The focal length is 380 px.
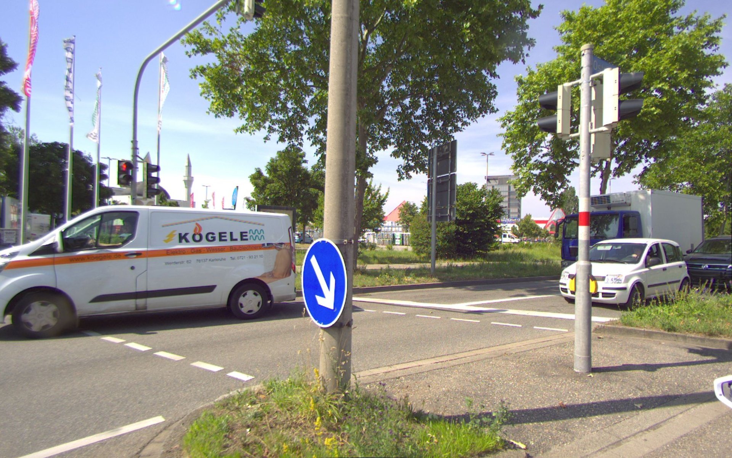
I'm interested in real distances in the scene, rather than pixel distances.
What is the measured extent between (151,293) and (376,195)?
15.8 metres

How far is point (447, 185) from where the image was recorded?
14260 mm

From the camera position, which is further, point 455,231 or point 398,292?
point 455,231

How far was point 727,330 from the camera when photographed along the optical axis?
5.17 metres

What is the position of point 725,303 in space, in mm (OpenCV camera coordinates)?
(6296, 1210, 6620)

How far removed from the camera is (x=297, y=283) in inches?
287

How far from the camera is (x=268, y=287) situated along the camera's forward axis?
6.95 meters

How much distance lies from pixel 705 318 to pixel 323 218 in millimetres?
17999

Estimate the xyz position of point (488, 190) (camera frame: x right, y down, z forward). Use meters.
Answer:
(8.00, -2.62, 25.03)

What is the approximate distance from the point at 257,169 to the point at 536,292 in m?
22.3

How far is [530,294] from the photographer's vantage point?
9.36 m

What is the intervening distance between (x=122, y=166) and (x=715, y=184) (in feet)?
110

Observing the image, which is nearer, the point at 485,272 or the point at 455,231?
the point at 485,272

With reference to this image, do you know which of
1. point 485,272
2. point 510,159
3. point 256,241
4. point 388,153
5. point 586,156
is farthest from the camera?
point 510,159

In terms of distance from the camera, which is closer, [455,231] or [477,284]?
[477,284]

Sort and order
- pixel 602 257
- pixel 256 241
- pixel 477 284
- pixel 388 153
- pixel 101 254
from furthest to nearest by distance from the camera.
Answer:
pixel 388 153 → pixel 477 284 → pixel 602 257 → pixel 256 241 → pixel 101 254

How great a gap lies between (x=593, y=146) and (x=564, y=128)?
375 mm

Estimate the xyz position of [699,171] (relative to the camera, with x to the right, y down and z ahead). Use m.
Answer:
(22.65, -3.93, 25.71)

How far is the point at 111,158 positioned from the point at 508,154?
20894 mm

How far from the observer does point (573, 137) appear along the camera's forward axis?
164 inches

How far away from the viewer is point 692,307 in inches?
238

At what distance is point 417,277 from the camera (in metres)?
12.2

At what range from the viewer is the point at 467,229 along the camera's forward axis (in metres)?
25.2
